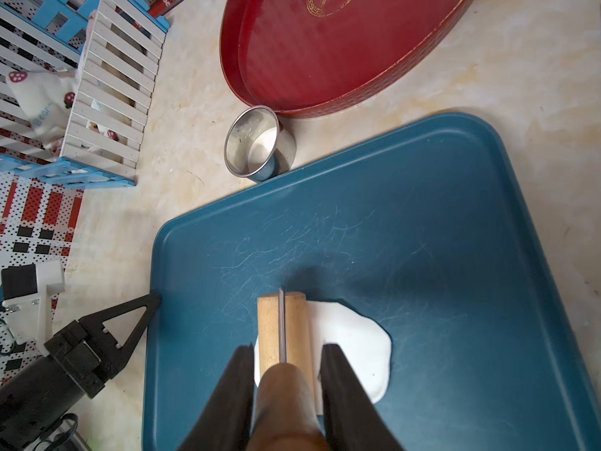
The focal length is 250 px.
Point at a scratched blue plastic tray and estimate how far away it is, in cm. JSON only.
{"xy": [394, 229], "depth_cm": 18.6}
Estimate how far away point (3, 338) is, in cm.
50.6
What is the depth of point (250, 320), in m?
0.238
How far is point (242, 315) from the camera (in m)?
0.244
